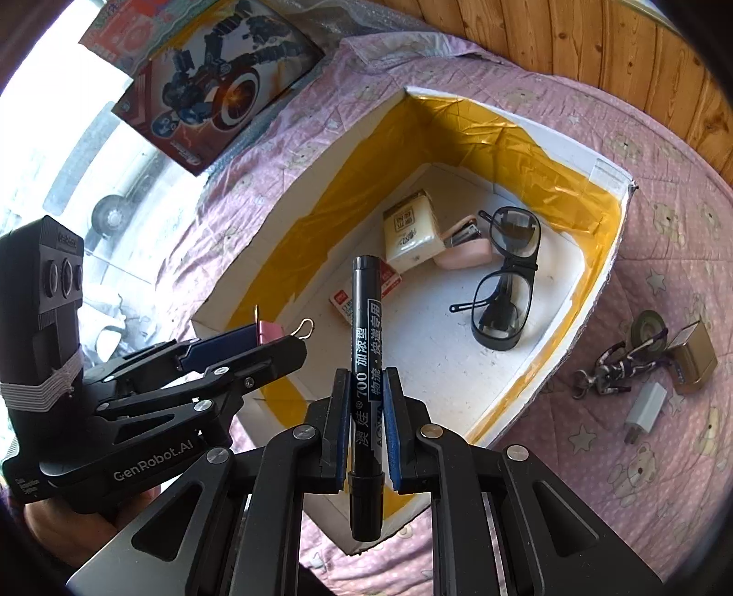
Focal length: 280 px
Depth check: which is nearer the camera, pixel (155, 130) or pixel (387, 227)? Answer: Pixel (387, 227).
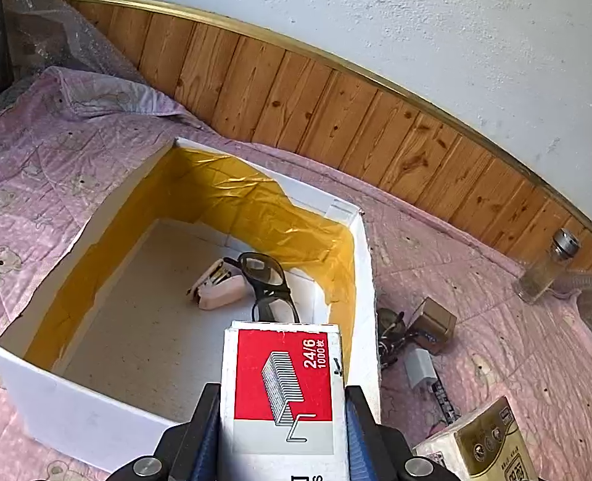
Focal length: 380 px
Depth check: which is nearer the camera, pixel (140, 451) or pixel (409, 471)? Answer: Pixel (409, 471).
